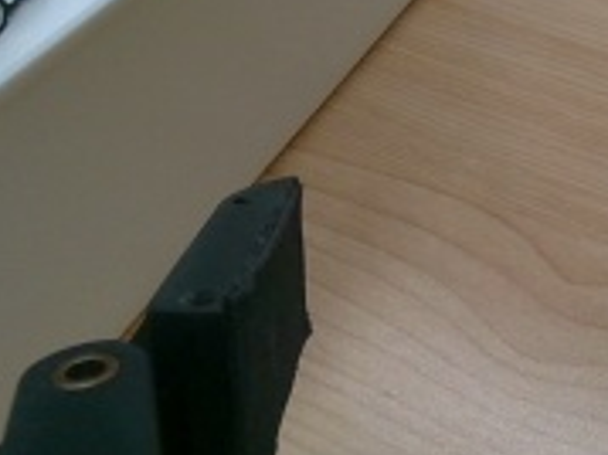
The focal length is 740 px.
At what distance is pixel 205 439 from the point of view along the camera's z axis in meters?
0.075

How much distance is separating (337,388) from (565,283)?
0.065 m

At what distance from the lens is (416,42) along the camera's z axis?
248 millimetres

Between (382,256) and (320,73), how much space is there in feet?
0.194

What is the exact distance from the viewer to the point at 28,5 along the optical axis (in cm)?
29.5

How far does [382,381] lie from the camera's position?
185 mm

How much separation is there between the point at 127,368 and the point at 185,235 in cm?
13.4

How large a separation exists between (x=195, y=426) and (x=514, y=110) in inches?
6.96

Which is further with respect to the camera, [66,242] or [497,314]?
[497,314]

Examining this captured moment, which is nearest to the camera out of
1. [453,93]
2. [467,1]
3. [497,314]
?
[497,314]

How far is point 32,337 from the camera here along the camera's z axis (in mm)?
170

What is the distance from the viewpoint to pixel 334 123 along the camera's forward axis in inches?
9.24

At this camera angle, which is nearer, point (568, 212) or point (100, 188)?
point (100, 188)

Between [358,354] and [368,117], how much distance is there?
0.081 metres

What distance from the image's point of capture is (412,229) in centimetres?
20.7

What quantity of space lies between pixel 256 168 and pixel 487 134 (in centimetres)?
7.0

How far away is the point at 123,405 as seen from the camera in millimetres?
66

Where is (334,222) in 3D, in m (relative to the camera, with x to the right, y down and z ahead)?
(0.010, -0.002, 0.214)

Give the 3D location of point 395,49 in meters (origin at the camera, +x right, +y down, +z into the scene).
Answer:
(0.032, -0.061, 0.249)

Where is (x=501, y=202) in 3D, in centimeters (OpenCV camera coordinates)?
(5.7, -0.7, 20.7)

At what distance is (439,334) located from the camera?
0.189m

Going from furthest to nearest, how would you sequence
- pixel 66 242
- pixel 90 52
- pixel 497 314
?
pixel 497 314, pixel 66 242, pixel 90 52
